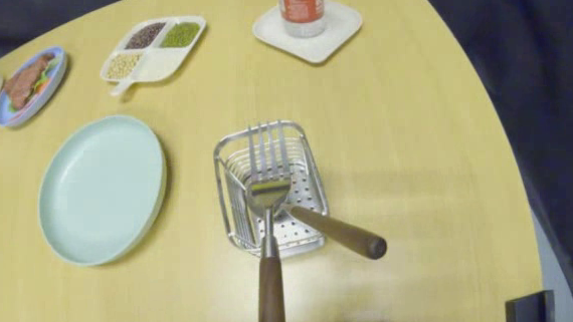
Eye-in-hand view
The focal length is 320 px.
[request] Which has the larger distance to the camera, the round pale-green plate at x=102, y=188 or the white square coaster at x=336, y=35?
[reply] It would be the white square coaster.
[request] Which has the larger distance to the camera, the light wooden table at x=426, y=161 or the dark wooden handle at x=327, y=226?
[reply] It would be the light wooden table.
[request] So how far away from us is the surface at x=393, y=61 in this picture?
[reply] About 40.2 cm from the camera.
